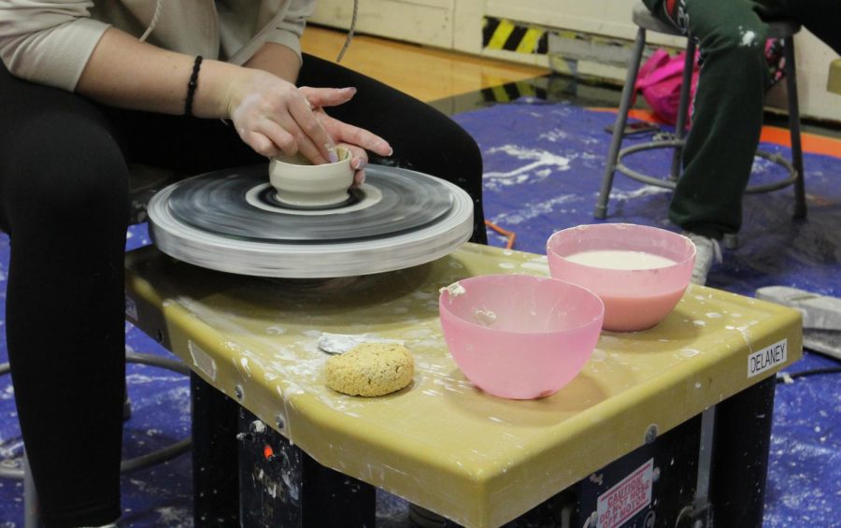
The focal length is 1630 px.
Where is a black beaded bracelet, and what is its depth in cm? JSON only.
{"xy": [192, 86], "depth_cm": 185.2}
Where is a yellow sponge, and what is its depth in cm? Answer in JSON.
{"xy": [371, 369], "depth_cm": 150.6}
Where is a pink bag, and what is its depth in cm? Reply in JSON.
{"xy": [665, 84], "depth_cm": 406.7}
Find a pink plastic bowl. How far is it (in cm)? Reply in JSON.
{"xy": [519, 331], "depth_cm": 158.2}
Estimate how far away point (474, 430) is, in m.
1.464
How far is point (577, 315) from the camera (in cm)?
159.6
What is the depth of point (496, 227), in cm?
309.4
